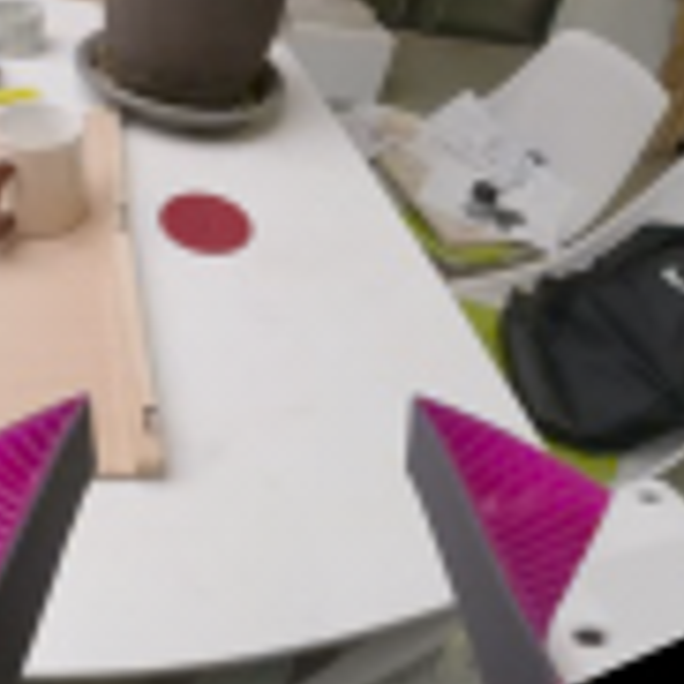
Along the viewing direction, how far away is the small brown cup located at [33, 191], in inches?
Answer:
about 19.4 inches
Find the real distance, not the image one, between the white table located at [304, 394] and the surface at [289, 176]. Measure in inches.
Answer:
about 12.1 inches
How far into the scene is the red round coaster located at [206, 229], counting from the camera, in inches?
Answer:
about 24.2 inches
